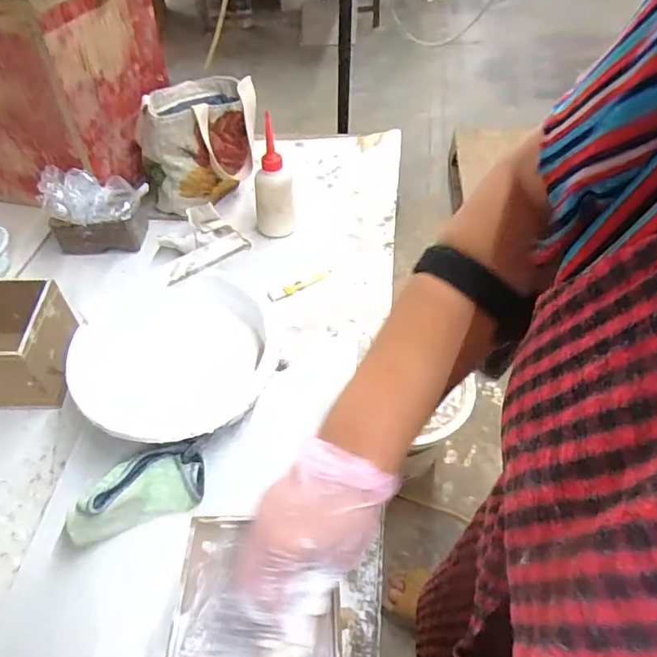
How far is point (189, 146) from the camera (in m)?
0.743
